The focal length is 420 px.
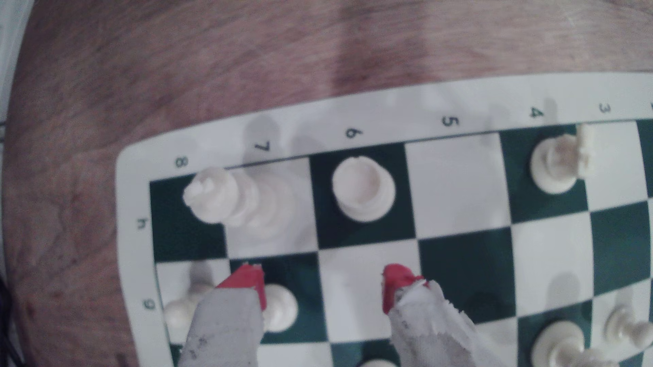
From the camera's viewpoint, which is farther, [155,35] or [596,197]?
[155,35]

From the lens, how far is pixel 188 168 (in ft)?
0.56

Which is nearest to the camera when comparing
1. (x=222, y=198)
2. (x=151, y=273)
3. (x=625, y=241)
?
(x=222, y=198)

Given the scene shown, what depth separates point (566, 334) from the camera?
13.6cm

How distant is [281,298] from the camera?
0.15 m

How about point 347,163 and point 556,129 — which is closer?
point 347,163

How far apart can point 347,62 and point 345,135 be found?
0.103 feet

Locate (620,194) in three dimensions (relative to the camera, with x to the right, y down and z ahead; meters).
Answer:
(0.121, 0.001, 0.145)

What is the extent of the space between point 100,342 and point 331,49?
0.19 meters

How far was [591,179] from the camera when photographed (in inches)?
5.82

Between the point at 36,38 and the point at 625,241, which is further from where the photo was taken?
the point at 36,38

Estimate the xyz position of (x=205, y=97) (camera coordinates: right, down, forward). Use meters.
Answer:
(-0.061, -0.043, 0.175)

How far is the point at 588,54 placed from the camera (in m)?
0.15

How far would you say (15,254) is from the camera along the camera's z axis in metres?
0.19

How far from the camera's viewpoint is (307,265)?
0.16m

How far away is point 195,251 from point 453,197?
0.11m

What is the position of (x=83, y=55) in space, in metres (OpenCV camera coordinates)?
(-0.156, -0.083, 0.191)

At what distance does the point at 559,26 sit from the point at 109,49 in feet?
0.77

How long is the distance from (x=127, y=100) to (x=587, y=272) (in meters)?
0.23

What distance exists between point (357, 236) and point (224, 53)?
3.98 inches

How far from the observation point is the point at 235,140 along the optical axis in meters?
0.17

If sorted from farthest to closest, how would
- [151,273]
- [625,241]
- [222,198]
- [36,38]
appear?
1. [36,38]
2. [151,273]
3. [625,241]
4. [222,198]

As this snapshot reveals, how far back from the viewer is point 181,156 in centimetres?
17.3
